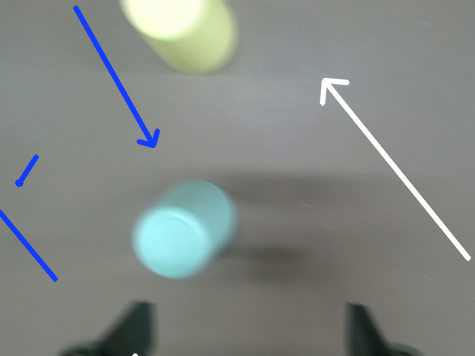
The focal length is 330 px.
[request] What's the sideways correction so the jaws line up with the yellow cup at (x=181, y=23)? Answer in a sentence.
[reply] The TCP must translate sideways to align with the yellow cup at (x=181, y=23), by 2.1 inches to the left.
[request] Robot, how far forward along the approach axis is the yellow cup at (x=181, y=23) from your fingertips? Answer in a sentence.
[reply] The approach-axis offset between the TCP and the yellow cup at (x=181, y=23) is 3.1 inches.
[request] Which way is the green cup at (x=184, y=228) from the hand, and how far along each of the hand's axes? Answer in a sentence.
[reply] To land the fingertips on the green cup at (x=184, y=228), translate the gripper 2.2 inches to the left, 0.9 inches up and 3.3 inches forward.
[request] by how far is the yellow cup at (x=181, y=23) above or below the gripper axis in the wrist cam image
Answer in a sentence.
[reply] In the wrist camera image, the vertical offset of the yellow cup at (x=181, y=23) from the gripper's pointing line is 6.5 inches up.
